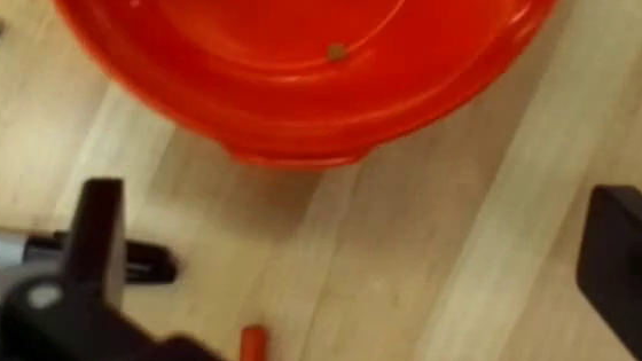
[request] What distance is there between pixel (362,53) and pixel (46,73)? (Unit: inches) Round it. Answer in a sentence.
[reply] The distance of pixel (362,53) from pixel (46,73) is about 4 inches.
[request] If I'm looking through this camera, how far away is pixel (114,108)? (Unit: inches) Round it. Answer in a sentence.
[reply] The estimated depth of pixel (114,108) from the camera is 11 inches.
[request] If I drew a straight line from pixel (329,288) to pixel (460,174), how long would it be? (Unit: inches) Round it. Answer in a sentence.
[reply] From pixel (329,288) to pixel (460,174) it is 2 inches.
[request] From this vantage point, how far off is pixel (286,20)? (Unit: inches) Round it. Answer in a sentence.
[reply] The photo places pixel (286,20) at a depth of 11 inches.
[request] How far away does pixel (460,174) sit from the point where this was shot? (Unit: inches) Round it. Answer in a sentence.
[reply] Pixel (460,174) lies at roughly 12 inches from the camera.
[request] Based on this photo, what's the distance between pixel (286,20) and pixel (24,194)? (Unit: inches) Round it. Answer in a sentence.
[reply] Measured in 3D, the distance from pixel (286,20) to pixel (24,194) is 4 inches.
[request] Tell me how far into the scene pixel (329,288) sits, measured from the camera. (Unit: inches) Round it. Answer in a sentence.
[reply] From where the picture was taken, pixel (329,288) is about 12 inches away.
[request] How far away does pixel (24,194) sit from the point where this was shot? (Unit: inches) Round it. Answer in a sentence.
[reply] The estimated depth of pixel (24,194) from the camera is 11 inches.
